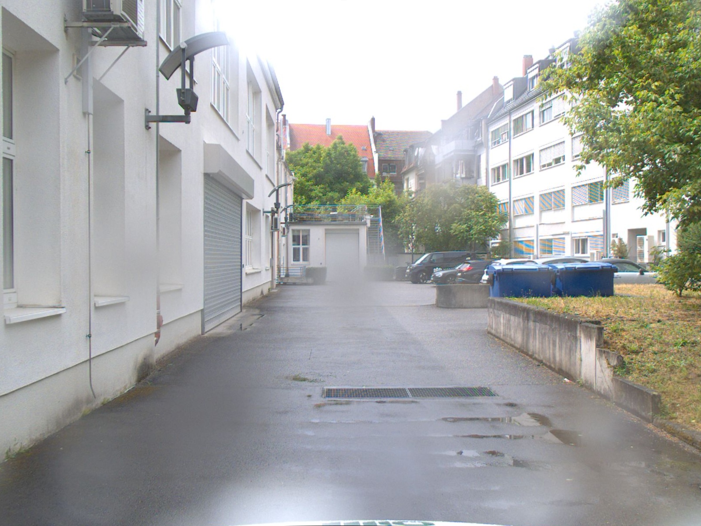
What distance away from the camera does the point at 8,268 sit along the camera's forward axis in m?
6.31

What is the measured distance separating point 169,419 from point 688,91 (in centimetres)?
829

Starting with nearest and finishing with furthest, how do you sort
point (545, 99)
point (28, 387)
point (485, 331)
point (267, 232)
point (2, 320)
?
point (2, 320)
point (28, 387)
point (545, 99)
point (485, 331)
point (267, 232)

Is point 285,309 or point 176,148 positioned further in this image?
point 285,309

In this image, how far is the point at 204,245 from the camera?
14440 mm

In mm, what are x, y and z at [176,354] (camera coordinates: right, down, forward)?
(-2933, 1475, 11874)

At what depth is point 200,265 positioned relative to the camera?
13.9m

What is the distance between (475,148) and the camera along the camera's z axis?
64919 mm

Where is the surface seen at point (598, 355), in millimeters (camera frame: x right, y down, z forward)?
(3003, 1061, 8604)

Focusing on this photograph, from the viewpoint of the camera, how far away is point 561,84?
1074 cm

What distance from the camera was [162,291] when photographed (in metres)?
11.6

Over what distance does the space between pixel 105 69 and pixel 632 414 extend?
669cm

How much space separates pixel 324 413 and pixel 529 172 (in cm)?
4815

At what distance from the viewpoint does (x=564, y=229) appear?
47.3m

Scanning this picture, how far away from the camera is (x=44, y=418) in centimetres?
598

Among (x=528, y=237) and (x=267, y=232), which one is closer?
(x=267, y=232)

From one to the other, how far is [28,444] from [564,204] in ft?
148

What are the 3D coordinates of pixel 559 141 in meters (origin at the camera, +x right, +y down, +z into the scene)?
(14.18, -7.81, 48.07)

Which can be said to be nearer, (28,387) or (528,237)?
(28,387)

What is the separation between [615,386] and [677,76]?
15.4 feet

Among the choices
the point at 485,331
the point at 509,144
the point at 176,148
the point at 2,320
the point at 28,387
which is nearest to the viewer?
the point at 2,320

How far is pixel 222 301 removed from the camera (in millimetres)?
16934

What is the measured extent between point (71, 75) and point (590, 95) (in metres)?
6.55
